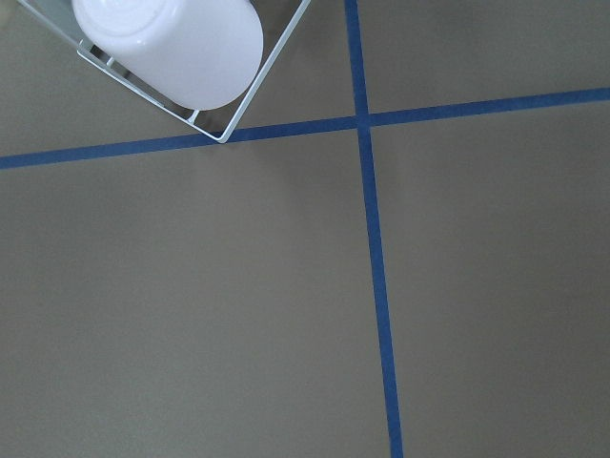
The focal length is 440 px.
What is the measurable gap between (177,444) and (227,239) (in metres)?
0.173

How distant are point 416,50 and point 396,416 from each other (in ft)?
0.959

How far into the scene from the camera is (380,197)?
0.354m

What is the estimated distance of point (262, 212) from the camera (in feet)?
1.175

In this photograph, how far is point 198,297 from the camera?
36.2cm

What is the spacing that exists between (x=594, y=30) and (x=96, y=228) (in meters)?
0.426

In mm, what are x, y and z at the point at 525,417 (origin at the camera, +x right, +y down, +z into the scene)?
(175, 148, 352)

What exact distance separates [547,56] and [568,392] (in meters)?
0.265

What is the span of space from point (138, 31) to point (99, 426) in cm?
31.9

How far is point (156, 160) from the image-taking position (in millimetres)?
361

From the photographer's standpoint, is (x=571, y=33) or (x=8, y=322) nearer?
(x=571, y=33)

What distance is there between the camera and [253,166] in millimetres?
357

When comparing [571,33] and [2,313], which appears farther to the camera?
[2,313]

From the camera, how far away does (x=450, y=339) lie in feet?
1.160

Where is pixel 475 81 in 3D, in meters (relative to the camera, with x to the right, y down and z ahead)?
(0.133, -0.118, 0.348)

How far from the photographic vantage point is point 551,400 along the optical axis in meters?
0.351

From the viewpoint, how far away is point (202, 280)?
1.185 ft

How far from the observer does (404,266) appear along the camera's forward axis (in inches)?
13.94

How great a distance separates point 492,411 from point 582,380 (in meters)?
0.075

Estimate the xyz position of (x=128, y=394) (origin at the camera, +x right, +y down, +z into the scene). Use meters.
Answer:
(-0.146, 0.135, 0.366)
